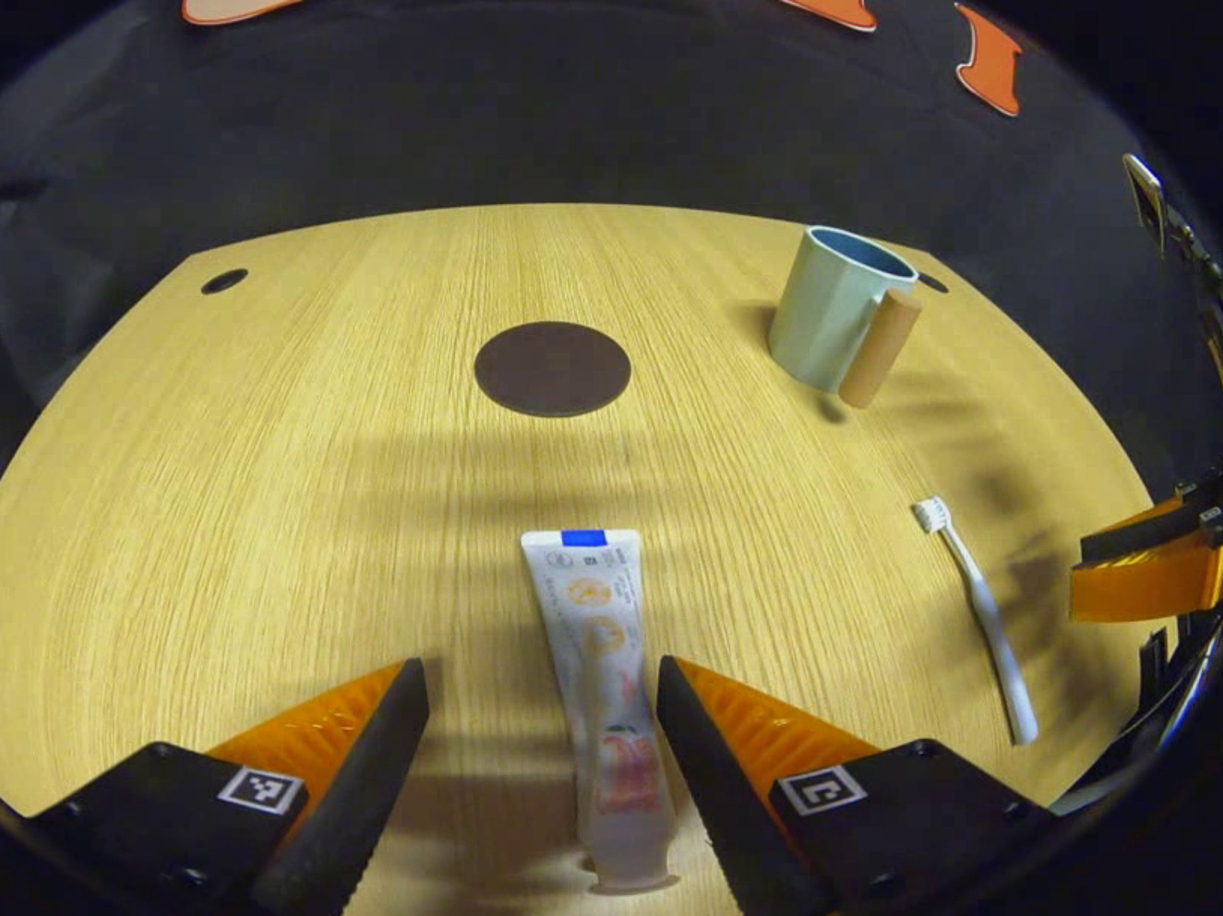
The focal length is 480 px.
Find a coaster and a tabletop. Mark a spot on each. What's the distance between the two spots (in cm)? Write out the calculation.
Coaster: at (553, 368), depth ≈ 27.5 cm
Tabletop: at (215, 515), depth ≈ 20.6 cm
Gap across the image ≈ 19.9 cm
Depth gap = 27.5 - 20.6 = 6.9 cm
Distance = sqrt(gap across the image^2 + depth gap^2) = sqrt(19.9^2 + 6.9^2) = 21.1 cm
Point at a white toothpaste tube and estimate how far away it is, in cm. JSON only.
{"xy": [601, 696], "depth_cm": 14.9}
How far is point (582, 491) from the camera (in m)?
0.219
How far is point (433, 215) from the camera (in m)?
0.449
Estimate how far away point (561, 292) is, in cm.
33.4
